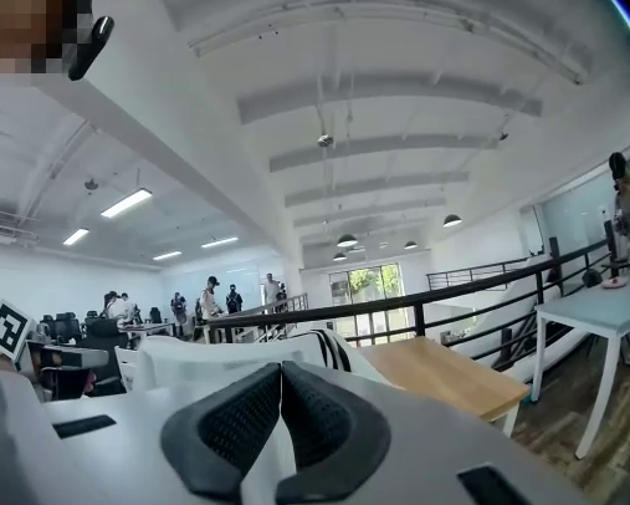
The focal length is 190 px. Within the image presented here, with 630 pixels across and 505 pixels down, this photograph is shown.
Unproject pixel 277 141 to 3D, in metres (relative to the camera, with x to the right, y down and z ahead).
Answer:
(-0.602, -1.979, 3.055)

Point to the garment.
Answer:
[204,358]

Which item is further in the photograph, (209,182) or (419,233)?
(419,233)

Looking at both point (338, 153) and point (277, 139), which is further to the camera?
point (338, 153)

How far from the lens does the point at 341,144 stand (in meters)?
3.464

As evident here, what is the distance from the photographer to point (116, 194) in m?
2.616

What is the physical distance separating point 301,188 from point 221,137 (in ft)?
10.399

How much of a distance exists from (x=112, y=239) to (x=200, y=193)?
5.987 metres

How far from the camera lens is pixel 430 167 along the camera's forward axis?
4530 millimetres

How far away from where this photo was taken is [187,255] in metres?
5.721

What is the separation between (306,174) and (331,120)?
1.572 meters

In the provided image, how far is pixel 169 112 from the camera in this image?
35.92 inches

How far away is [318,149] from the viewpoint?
11.620 feet

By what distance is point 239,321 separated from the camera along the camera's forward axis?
1.267m

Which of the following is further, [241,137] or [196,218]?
[196,218]

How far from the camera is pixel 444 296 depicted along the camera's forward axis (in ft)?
4.049

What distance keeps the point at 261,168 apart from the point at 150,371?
11.896 ft

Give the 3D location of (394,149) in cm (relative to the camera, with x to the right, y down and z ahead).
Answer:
(165.1, -208.0, 356.8)
